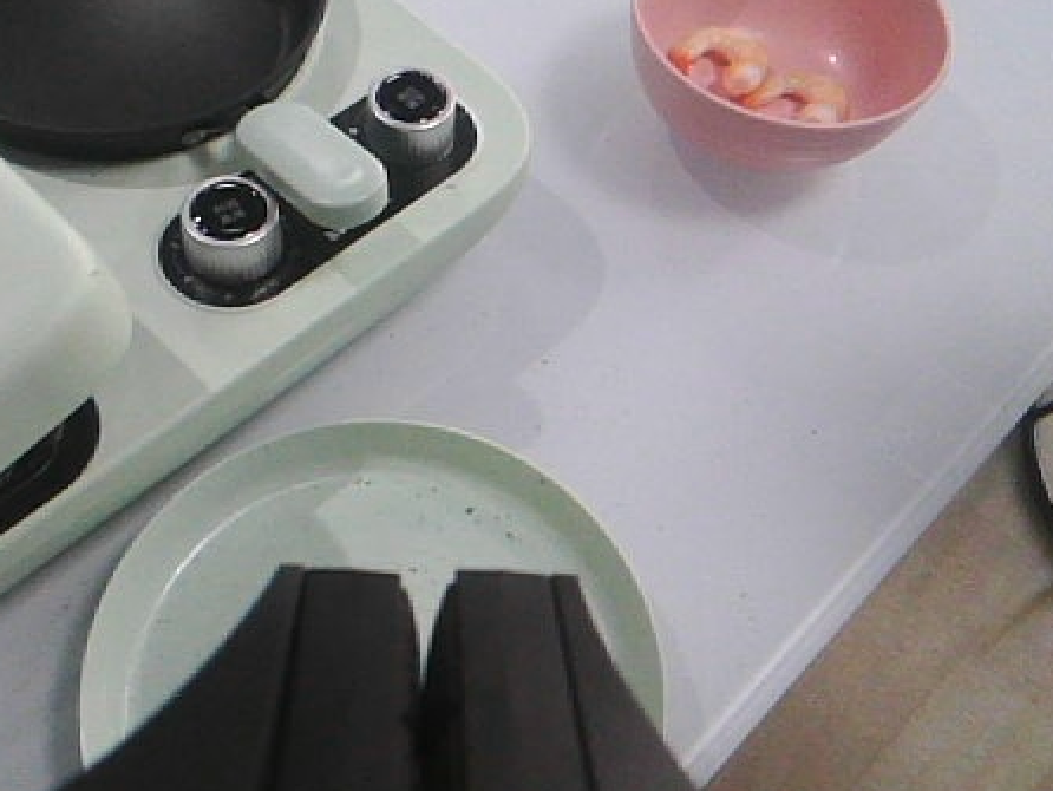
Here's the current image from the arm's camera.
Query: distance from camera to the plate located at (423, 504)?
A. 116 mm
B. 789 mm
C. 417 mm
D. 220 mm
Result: C. 417 mm
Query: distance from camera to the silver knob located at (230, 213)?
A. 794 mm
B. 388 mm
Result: B. 388 mm
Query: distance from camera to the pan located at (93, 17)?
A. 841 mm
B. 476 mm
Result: B. 476 mm
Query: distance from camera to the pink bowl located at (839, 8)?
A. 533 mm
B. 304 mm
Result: A. 533 mm
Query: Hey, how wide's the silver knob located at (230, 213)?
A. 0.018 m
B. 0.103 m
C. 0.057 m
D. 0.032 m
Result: D. 0.032 m
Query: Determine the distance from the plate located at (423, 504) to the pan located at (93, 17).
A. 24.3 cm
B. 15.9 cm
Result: A. 24.3 cm
